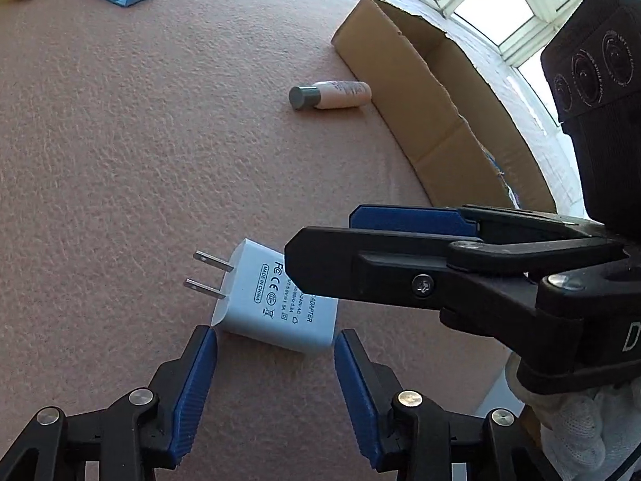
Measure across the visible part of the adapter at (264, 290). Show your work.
Real size: about 3.5 cm
Opposite edges: (250, 337), (276, 252)
Size in pixels = sqrt((276 - 250)^2 + (337 - 252)^2) = 89 px
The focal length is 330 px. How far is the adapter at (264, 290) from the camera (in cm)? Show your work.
Distance = focal length * real size / size in pixels = 330 * 3.5 / 89 = 13.0 cm
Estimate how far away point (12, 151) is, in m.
0.12
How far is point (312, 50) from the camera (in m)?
0.25
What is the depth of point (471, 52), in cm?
65.4
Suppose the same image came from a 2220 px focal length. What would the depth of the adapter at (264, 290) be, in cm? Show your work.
Distance = focal length * real size / size in pixels = 2220 * 3.5 / 89 = 87.3 cm
